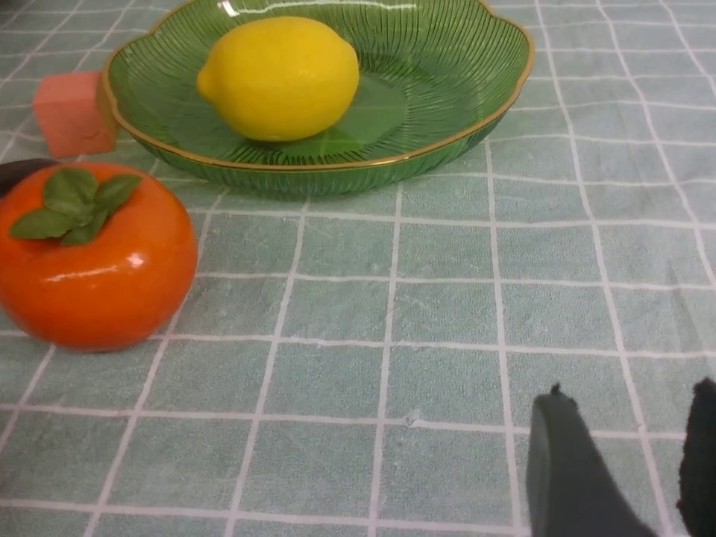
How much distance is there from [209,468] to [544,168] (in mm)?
242

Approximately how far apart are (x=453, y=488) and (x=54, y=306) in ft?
0.53

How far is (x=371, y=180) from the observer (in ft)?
1.14

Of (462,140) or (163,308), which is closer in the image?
(163,308)

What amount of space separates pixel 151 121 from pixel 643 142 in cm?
28.6

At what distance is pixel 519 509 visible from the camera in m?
0.23

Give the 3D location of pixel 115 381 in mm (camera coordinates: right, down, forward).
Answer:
(-102, 48, 286)

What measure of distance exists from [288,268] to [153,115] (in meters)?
0.14

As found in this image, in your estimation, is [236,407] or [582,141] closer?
[236,407]

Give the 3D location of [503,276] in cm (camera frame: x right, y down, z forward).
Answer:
(6.8, 0.4, 31.8)

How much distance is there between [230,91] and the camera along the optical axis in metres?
0.36

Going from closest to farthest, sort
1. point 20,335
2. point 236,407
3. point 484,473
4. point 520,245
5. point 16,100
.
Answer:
1. point 484,473
2. point 236,407
3. point 20,335
4. point 520,245
5. point 16,100

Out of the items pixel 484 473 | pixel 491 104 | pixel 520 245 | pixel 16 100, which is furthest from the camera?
pixel 16 100

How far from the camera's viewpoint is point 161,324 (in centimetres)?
28.8

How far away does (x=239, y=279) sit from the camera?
0.33 meters

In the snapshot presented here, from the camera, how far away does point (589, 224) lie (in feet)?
1.12

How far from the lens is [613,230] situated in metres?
0.34

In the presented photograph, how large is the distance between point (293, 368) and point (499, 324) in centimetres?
9.2

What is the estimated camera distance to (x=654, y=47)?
48.4 cm

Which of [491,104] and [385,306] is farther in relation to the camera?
[491,104]

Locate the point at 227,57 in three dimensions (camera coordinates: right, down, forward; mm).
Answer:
(-69, -112, 364)

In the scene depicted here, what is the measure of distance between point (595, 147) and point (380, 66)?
0.16 meters

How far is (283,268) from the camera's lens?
1.086 ft
